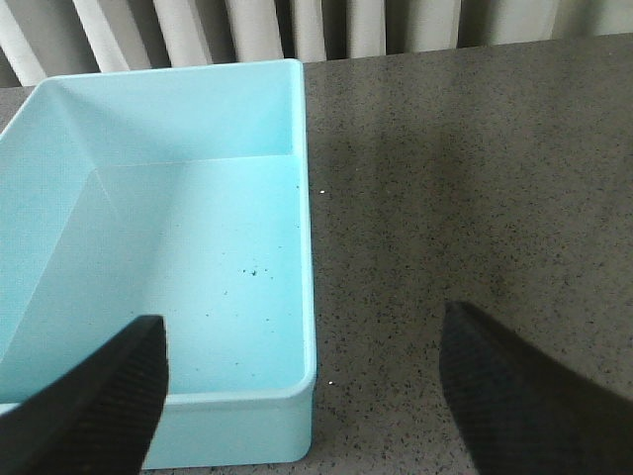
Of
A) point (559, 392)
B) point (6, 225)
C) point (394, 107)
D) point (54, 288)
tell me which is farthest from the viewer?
point (394, 107)

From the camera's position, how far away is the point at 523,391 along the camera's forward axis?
77 millimetres

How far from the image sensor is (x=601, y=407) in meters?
0.070

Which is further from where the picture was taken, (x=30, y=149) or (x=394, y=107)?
(x=394, y=107)

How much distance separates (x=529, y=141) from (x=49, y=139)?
18.08 inches

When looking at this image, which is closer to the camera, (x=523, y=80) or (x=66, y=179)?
(x=66, y=179)

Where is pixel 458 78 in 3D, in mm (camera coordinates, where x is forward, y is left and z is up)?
(597, -173, 168)

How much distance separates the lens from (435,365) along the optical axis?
0.328m

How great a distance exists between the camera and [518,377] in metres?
0.079

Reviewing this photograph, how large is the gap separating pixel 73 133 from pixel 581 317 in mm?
467

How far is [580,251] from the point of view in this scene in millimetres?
389

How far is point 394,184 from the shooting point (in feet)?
1.526

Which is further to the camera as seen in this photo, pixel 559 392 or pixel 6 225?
pixel 6 225

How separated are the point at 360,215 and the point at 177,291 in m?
0.170

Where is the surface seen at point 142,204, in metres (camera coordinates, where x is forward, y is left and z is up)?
(0.464, 0.166, 0.011)

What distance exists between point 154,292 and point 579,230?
1.150ft

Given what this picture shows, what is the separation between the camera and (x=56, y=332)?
36.6 cm

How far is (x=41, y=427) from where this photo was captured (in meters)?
0.070

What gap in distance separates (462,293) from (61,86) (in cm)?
39.5

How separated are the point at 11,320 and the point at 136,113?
0.212 metres

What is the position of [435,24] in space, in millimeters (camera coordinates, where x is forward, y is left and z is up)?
(634, -154, 248)

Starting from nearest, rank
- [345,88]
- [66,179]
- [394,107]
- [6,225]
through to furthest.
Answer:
[6,225]
[66,179]
[394,107]
[345,88]

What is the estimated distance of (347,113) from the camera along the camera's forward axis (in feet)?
1.842
